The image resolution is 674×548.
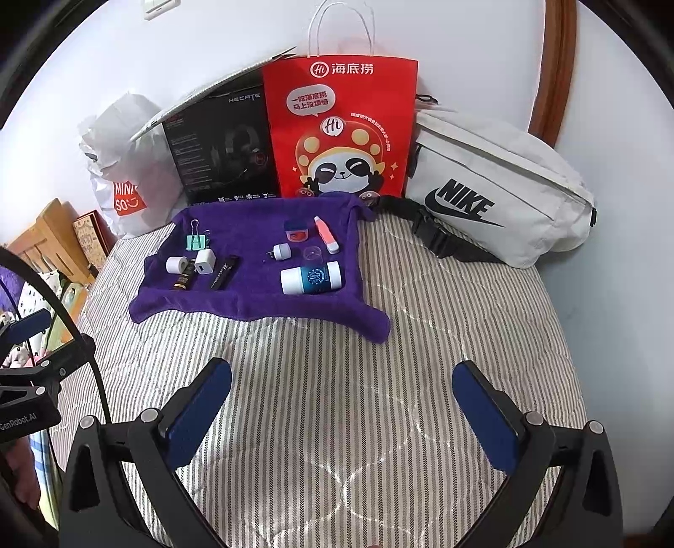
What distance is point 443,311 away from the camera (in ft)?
1.076

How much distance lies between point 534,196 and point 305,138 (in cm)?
36.3

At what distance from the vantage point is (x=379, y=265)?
0.379m

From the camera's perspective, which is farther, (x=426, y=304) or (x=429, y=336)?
(x=426, y=304)

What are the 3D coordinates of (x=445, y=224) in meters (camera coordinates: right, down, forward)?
(0.180, -0.108, 0.419)

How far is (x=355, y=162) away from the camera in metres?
0.398

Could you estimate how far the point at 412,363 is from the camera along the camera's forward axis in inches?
11.24

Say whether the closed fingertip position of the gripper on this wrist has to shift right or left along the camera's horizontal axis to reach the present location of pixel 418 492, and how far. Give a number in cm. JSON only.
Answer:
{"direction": "right", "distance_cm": 7.6}

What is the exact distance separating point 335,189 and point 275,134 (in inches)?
5.69

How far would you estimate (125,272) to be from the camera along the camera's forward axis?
0.388m

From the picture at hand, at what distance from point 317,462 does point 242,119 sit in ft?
1.619

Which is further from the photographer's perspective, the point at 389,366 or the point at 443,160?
the point at 443,160

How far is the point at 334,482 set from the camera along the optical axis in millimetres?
207

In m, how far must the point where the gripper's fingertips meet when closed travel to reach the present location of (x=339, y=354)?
0.173

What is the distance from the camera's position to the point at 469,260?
38.0 centimetres

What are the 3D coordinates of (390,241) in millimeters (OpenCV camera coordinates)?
(77, -74, 411)

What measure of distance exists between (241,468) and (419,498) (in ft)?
0.619

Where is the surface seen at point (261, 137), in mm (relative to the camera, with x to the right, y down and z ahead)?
(-137, -254, 372)

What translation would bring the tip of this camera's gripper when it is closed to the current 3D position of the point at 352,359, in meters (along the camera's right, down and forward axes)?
(0.010, 0.048, 0.163)

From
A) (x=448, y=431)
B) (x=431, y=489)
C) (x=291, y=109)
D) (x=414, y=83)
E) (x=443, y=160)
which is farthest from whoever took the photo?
(x=443, y=160)

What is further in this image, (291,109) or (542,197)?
(291,109)

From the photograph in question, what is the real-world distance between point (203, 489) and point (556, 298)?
0.720 meters

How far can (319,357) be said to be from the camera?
295 mm

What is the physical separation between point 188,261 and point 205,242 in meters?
0.046

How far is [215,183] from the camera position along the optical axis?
0.437 m

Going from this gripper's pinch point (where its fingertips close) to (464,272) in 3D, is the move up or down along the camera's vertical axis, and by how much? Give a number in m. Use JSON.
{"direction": "up", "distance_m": 0.058}

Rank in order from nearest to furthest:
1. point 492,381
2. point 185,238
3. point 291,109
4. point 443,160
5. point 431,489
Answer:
point 431,489, point 492,381, point 291,109, point 443,160, point 185,238
